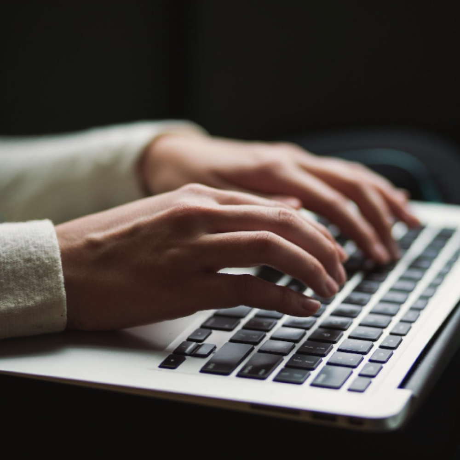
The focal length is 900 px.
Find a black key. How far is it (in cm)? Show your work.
Pixel: (227, 359)
Endpoints: (199, 371), (251, 345)
Span in pixels = √((251 − 199)² + (371 − 345)²) = 58 px
True span ≈ 3.1 cm
Depth = focal length × true span ÷ span in pixels = 900 × 3.1 ÷ 58 = 48.1 cm
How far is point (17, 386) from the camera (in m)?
0.486
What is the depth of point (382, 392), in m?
0.443
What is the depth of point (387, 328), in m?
0.517
